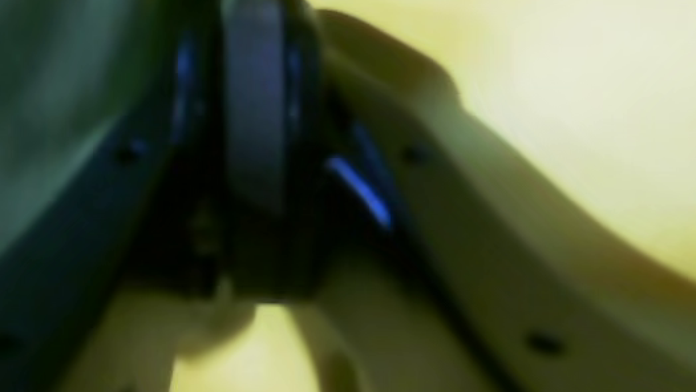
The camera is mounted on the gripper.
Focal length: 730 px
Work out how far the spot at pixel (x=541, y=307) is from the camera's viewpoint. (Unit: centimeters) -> Looks like 6.7 cm.
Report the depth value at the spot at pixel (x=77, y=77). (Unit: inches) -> Somewhere near 4.7 in.
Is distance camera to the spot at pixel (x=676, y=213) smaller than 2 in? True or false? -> false
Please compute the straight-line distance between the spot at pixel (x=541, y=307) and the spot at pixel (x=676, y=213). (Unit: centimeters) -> ~4.3 cm
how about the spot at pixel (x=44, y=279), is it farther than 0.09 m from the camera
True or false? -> false
